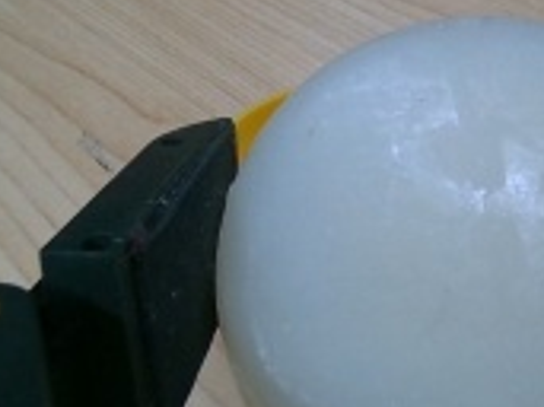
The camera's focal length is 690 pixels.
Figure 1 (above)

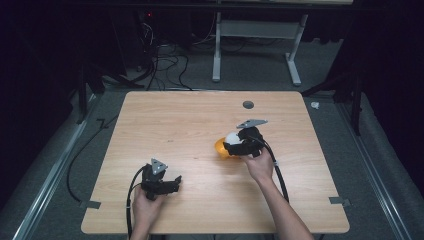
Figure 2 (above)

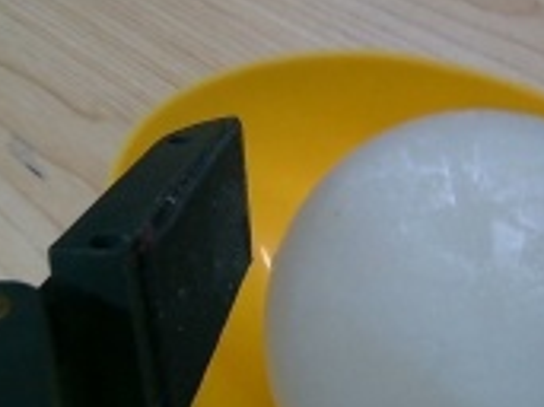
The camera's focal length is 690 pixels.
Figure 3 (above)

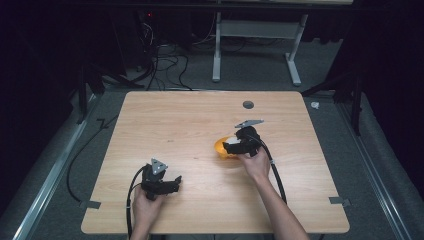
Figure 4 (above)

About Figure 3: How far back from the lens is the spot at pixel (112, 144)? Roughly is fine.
About 20 centimeters
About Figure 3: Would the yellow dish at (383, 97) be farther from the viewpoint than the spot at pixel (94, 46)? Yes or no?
No
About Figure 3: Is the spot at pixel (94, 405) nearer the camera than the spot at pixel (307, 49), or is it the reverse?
The spot at pixel (94, 405)
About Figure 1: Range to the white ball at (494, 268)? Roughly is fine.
About 7 centimeters
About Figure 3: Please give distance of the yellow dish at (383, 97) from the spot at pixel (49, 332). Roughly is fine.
About 8 centimeters
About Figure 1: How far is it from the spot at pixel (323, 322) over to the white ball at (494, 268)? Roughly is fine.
About 2 centimeters
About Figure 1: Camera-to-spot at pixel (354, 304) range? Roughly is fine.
About 8 centimeters
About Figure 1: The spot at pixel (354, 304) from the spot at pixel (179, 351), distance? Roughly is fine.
About 2 centimeters
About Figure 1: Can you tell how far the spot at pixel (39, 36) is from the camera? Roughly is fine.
About 25 centimeters
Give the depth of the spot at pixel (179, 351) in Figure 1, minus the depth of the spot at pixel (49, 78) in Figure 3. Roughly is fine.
-14 centimeters
